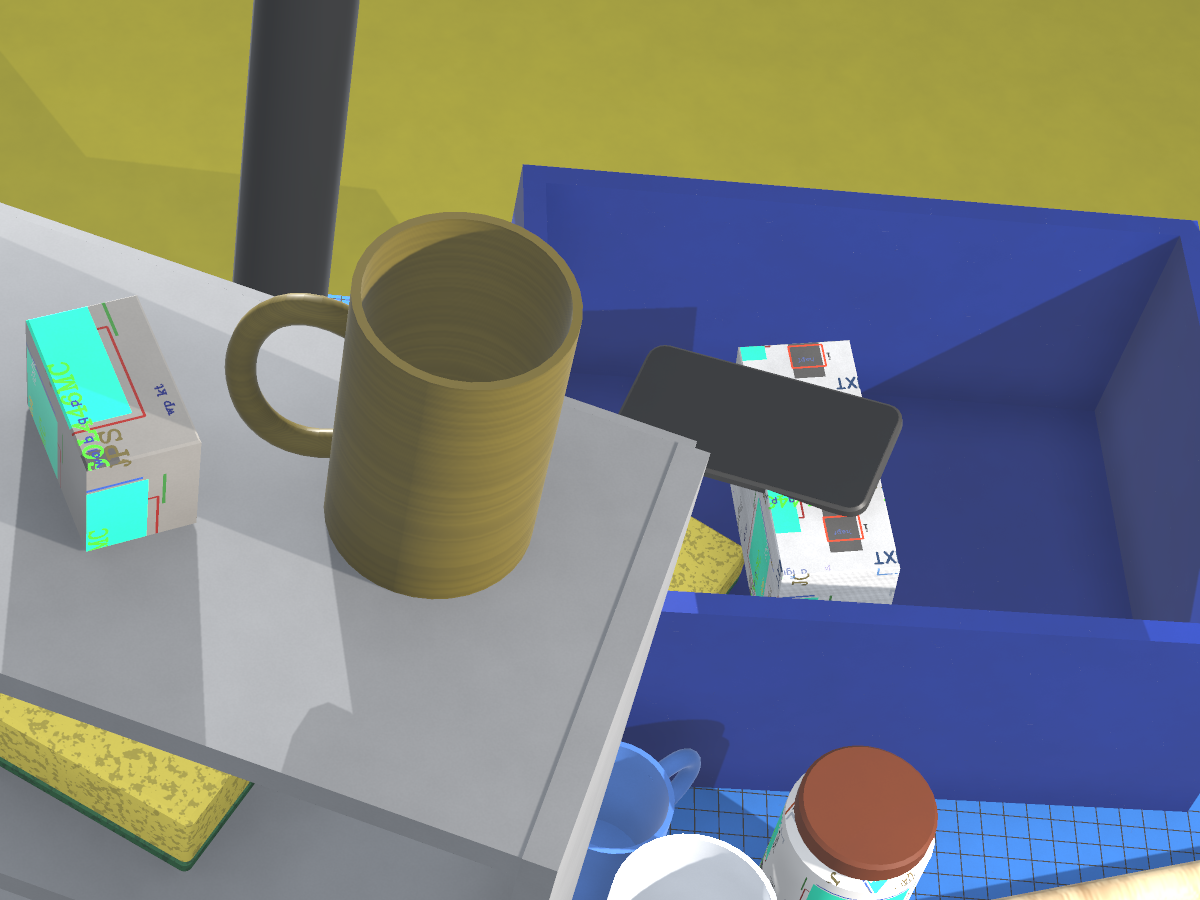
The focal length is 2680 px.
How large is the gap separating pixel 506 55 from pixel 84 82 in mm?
491

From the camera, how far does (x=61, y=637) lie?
0.85 m

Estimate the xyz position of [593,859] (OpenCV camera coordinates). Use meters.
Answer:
(-0.003, 0.209, 1.368)

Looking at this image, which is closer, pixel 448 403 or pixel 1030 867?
pixel 448 403

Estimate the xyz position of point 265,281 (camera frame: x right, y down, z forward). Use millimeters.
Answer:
(-169, -85, 1359)

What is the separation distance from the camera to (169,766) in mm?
938

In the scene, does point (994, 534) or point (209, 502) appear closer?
point (209, 502)

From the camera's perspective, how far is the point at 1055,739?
1460mm

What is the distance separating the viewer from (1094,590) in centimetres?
161.1

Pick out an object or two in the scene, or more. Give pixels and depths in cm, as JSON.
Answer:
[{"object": "mug", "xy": [413, 433], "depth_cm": 81.4}, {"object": "phone", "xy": [768, 428], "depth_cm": 147.4}]

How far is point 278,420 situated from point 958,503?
82.9 cm

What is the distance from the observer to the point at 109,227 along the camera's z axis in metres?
2.90

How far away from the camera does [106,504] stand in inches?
33.63

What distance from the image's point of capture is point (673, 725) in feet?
4.71

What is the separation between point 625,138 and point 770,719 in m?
1.74

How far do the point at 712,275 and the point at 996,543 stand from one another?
239mm

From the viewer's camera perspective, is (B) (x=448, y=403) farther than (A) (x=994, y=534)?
No

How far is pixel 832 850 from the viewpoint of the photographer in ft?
4.34
